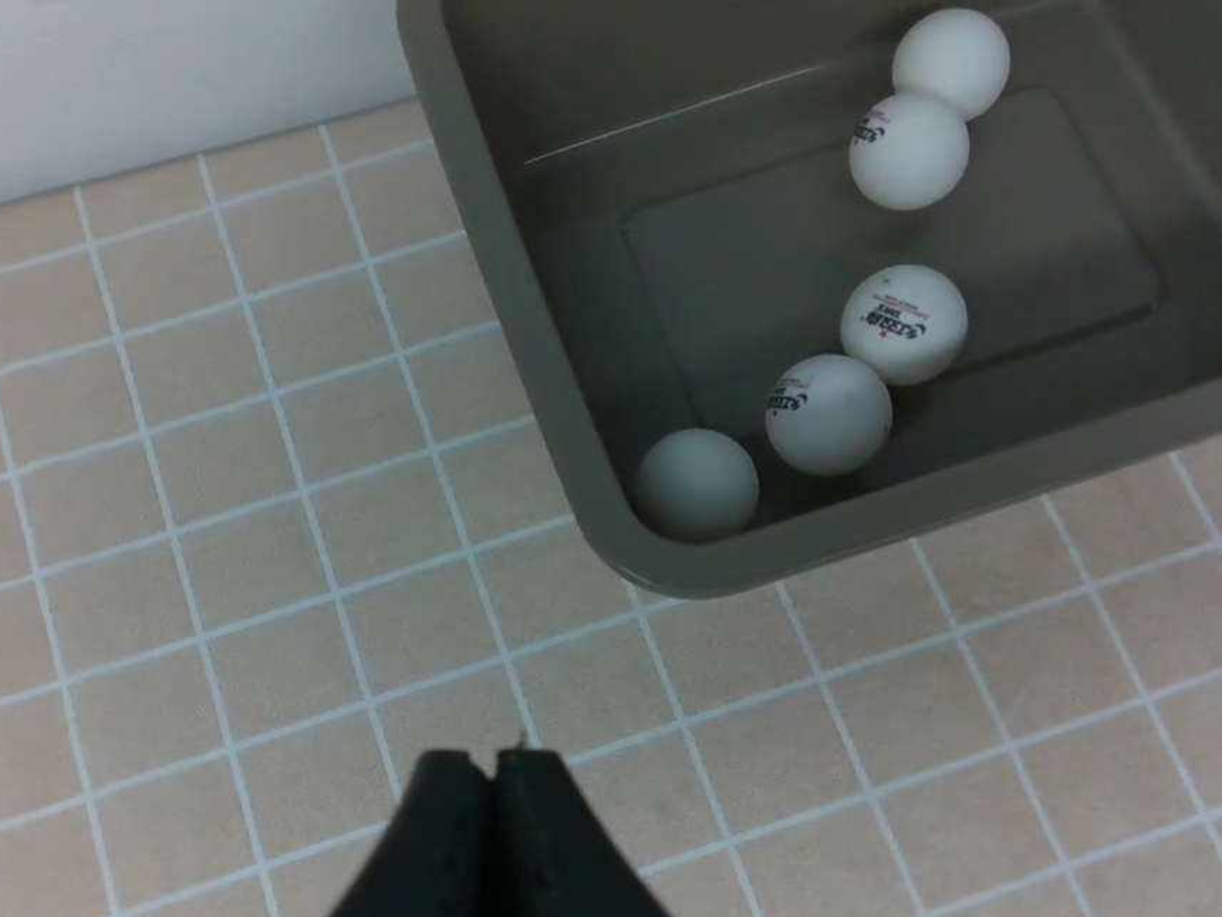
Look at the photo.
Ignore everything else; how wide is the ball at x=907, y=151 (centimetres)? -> 3.9
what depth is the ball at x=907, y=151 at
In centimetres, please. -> 43.9
